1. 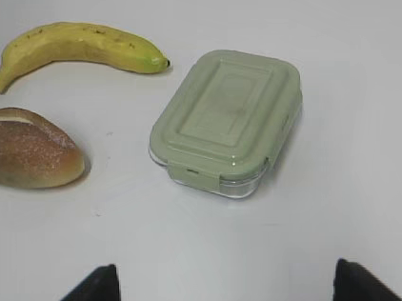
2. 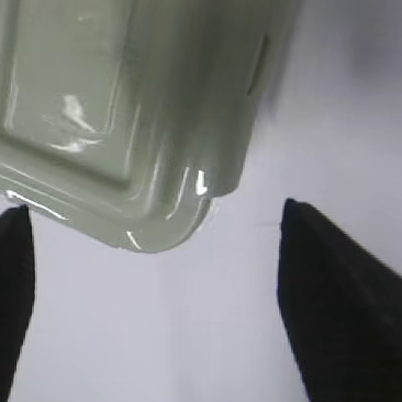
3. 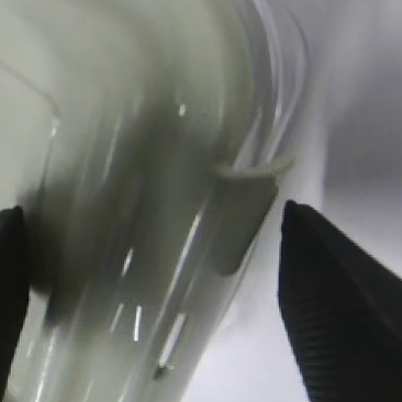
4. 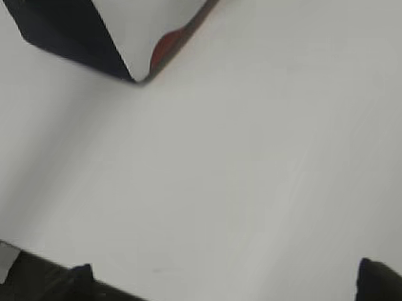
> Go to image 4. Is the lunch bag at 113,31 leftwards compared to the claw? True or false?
True
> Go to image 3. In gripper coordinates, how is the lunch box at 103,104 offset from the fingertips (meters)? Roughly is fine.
left 0.01 / up 0.04 / back 0.01
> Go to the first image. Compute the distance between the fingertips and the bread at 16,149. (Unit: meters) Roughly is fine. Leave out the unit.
0.33
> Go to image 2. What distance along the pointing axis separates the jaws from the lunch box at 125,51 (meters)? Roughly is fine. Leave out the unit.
0.06
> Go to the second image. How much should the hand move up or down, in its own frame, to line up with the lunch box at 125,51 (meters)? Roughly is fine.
up 0.03
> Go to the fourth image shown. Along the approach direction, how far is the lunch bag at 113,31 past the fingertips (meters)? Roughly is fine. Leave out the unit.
0.30
